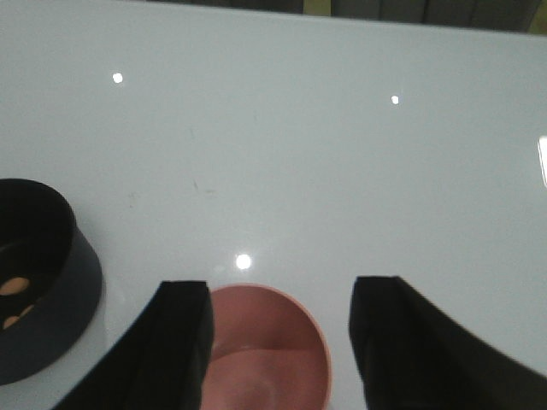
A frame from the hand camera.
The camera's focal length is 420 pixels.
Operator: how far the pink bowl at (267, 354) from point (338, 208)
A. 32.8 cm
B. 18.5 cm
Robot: B. 18.5 cm
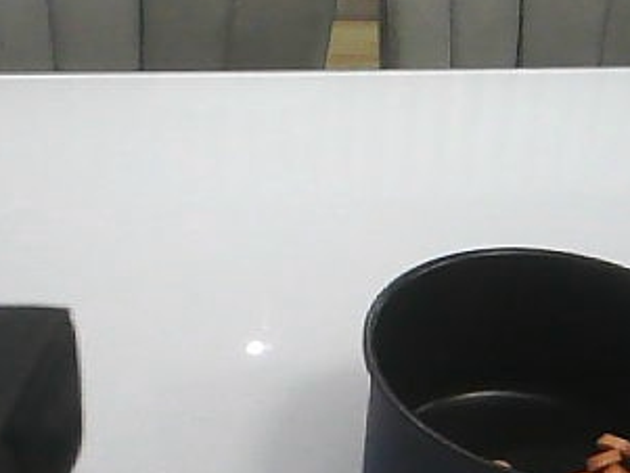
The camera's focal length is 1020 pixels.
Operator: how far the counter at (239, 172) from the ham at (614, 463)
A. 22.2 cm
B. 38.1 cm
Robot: B. 38.1 cm
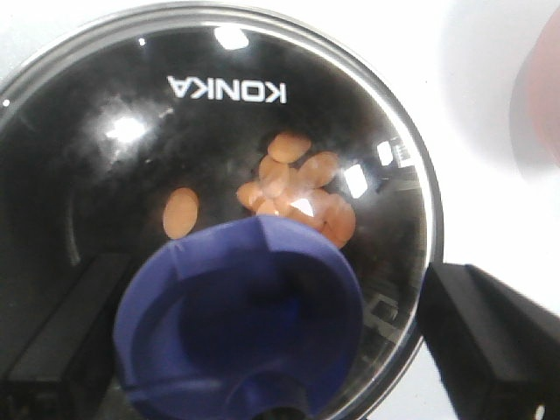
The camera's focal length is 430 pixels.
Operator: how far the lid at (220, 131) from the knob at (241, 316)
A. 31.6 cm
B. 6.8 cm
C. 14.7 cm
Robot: C. 14.7 cm
